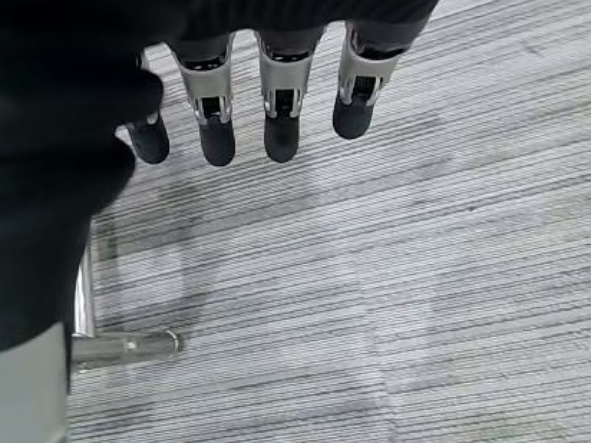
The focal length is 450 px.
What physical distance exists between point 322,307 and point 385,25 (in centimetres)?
52.9

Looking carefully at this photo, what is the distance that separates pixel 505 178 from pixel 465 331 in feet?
0.628

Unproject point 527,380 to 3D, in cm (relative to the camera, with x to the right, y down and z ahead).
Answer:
(26.0, 18.2, 56.3)

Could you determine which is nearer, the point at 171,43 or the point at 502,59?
the point at 171,43

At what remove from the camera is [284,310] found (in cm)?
60.7

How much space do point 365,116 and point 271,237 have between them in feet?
1.466

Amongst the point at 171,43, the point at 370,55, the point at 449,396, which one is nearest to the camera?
the point at 171,43

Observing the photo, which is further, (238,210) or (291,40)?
(238,210)

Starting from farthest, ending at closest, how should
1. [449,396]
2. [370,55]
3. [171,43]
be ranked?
1. [449,396]
2. [370,55]
3. [171,43]

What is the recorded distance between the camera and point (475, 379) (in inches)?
22.43

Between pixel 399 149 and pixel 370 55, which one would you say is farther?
pixel 399 149

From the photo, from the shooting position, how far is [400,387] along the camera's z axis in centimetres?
58.0

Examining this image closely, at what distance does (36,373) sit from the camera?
0.192 ft

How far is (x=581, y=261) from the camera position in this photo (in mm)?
568

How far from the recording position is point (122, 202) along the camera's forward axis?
66.0cm

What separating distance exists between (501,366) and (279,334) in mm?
262

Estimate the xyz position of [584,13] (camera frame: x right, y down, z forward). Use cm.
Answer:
(34.7, -25.3, 59.8)

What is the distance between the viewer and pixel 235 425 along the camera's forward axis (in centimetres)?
60.1

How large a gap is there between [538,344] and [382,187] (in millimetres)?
251

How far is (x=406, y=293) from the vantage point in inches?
23.20

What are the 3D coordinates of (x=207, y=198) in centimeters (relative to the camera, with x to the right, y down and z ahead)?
(-12.8, -3.2, 63.8)

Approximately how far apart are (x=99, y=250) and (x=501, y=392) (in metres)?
0.560

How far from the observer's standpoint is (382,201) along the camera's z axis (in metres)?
0.605
